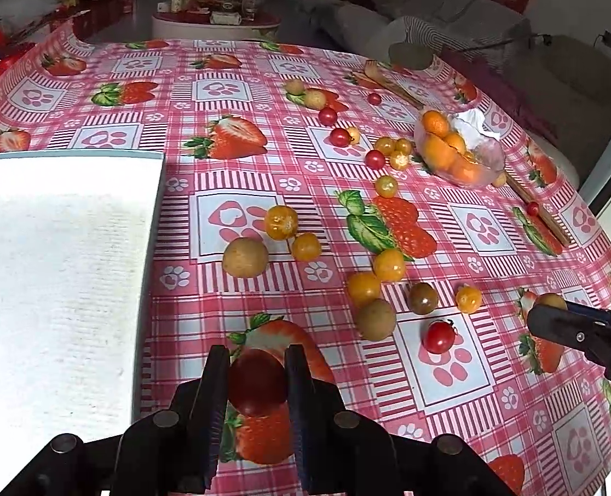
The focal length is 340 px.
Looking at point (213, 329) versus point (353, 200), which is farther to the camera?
point (353, 200)

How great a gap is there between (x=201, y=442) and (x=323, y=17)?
328.7cm

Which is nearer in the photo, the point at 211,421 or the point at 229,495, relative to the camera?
the point at 211,421

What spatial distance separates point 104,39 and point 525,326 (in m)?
3.220

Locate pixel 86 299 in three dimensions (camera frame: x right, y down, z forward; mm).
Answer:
(-130, 30, 169)

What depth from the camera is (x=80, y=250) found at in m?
0.189

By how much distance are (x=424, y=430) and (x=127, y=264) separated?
0.213m

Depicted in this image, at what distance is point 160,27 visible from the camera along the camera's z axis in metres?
1.434

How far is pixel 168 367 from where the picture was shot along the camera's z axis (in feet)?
0.537

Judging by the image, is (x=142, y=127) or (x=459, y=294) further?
(x=142, y=127)

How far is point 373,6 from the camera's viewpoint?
2.653 meters

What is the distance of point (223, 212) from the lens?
0.247m

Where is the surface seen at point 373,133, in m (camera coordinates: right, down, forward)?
(0.087, -0.142, 0.401)

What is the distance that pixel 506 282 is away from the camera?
0.931 feet

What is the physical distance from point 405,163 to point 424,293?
174 millimetres

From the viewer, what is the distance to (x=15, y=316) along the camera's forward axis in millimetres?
143

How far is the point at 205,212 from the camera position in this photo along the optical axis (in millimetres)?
244
